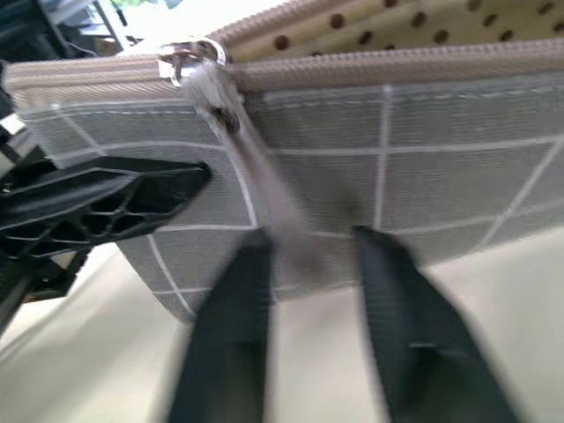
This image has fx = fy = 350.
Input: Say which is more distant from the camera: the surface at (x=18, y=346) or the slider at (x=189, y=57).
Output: surface at (x=18, y=346)
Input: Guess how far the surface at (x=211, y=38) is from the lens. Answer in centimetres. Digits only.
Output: 7.9
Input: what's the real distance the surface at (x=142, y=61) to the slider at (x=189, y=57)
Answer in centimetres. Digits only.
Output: 2.0
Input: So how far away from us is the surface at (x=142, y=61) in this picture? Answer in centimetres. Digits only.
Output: 8.7
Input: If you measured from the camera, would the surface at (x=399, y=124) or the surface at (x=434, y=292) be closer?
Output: surface at (x=434, y=292)
